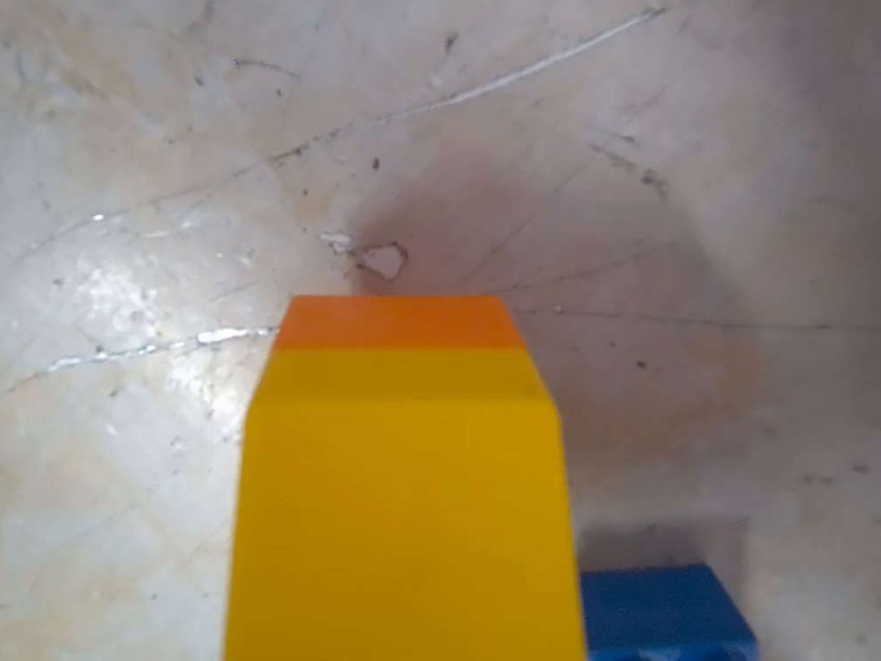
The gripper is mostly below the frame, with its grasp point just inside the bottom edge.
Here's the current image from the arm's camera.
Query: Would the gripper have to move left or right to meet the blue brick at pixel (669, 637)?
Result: Right.
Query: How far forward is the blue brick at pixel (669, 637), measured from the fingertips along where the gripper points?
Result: 1.1 centimetres.
